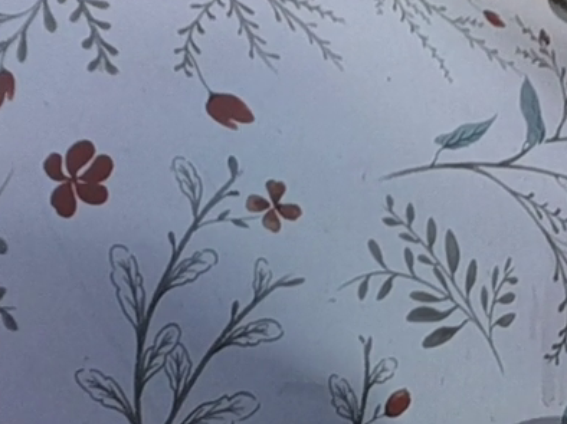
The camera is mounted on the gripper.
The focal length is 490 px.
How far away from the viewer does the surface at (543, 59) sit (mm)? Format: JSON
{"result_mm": 165}

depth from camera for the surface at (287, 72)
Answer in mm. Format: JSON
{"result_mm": 127}

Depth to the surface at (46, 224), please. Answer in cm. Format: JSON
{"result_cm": 9.8}

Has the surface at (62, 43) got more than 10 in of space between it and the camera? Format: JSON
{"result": false}

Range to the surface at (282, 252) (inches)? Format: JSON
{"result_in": 4.4}

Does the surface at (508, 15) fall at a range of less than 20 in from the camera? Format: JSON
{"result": true}

